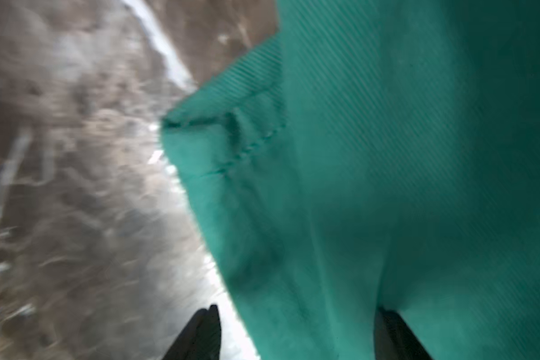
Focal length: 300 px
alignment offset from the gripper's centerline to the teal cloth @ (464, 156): Right by 4.7cm, up by 4.7cm.
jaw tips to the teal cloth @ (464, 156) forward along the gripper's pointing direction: 1.7cm.
